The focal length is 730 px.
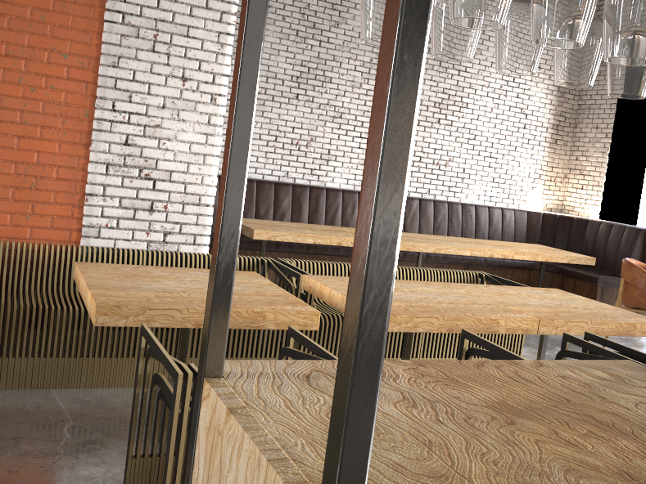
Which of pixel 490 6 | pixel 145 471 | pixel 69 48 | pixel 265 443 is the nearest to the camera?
pixel 490 6

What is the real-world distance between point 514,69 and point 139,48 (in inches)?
149

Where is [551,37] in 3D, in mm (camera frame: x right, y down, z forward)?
(331, -298, 1030)

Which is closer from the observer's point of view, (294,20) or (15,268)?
(15,268)

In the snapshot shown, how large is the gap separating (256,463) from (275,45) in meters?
8.08

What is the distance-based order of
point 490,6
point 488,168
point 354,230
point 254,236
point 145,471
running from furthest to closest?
point 488,168 → point 354,230 → point 254,236 → point 145,471 → point 490,6

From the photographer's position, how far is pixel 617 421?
1377 mm

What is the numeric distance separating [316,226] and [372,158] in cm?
695

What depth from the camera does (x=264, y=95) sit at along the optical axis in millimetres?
8708

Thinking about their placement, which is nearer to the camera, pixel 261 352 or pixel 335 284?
pixel 335 284

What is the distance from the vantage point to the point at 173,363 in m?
2.46

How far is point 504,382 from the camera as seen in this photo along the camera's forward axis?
1554mm

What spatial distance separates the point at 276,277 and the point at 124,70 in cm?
174

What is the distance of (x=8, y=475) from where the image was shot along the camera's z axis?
3.10 meters

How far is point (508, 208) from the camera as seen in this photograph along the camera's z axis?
9.86 m

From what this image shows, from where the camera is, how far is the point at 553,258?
26.3 ft

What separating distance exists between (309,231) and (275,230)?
0.41m

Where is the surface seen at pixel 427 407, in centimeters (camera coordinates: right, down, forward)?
(19, 30, 132)

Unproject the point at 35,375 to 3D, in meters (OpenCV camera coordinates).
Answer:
(-1.58, 0.73, 4.10)

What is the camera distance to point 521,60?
1.34 meters

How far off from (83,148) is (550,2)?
13.4 feet

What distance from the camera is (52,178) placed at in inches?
182
